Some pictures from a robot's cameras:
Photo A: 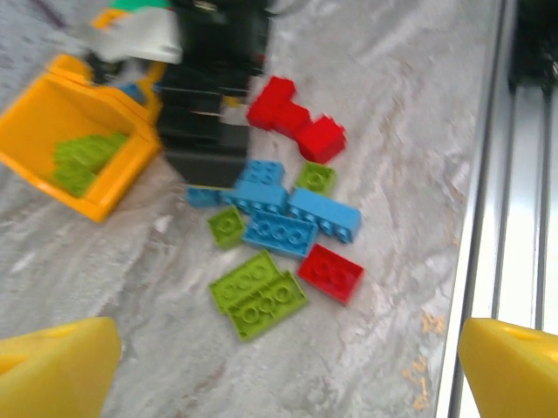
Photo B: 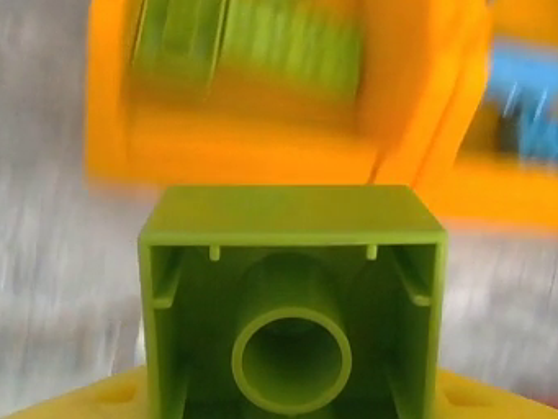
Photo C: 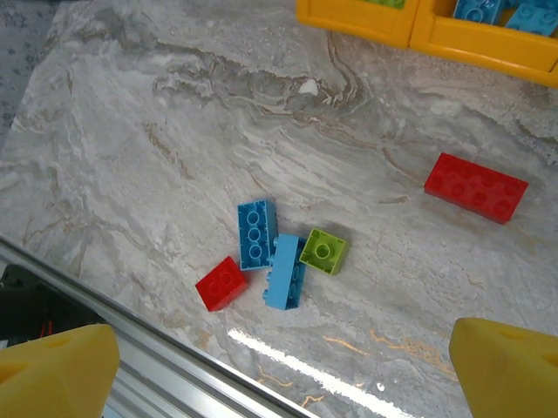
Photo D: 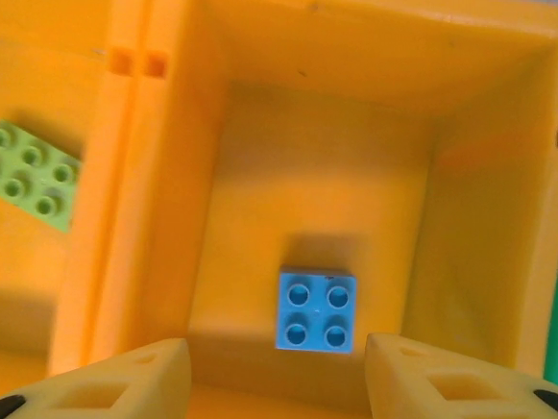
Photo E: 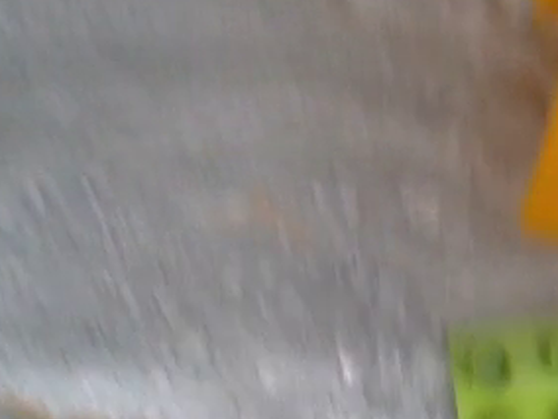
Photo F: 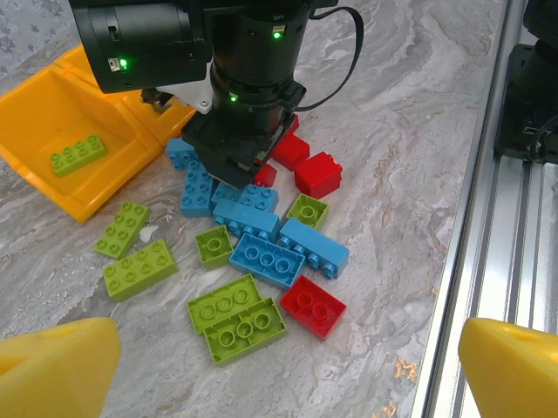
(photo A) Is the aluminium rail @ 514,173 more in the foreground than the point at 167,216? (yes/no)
Yes.
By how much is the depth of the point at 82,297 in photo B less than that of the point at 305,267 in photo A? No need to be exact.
0.04 m.
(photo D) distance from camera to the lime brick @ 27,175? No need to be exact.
0.16 m.
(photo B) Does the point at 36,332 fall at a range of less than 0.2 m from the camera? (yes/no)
No.
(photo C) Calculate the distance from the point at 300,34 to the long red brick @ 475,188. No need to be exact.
0.24 m.
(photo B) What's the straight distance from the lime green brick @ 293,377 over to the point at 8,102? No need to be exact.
0.22 m.
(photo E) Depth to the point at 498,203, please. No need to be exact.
0.16 m.
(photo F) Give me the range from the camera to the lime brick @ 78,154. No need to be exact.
0.42 m.
